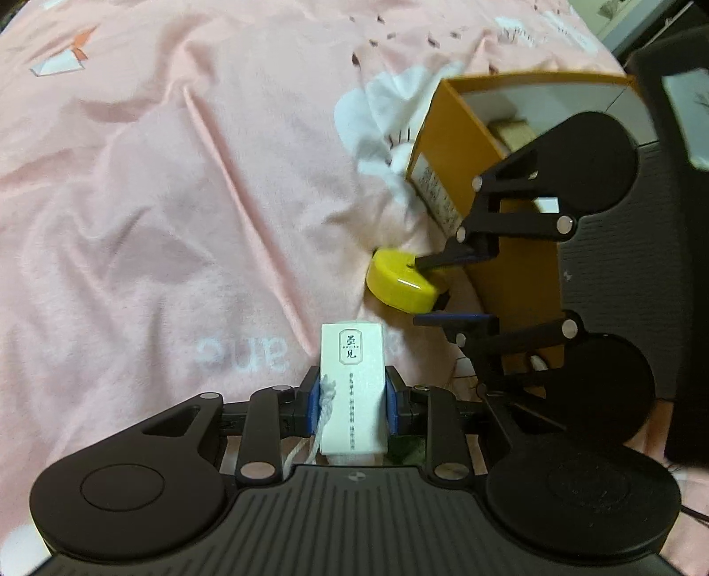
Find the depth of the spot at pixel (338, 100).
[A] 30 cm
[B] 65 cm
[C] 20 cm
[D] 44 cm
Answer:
[C]
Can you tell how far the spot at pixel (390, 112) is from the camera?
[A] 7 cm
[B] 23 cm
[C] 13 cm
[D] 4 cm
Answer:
[B]
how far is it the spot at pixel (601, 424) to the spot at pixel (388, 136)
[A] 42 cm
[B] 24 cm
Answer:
[B]
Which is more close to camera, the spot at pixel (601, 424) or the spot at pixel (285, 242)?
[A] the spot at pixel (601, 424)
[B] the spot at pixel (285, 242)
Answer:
[A]
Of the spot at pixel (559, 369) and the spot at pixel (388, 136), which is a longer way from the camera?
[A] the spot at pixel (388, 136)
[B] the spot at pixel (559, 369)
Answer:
[A]
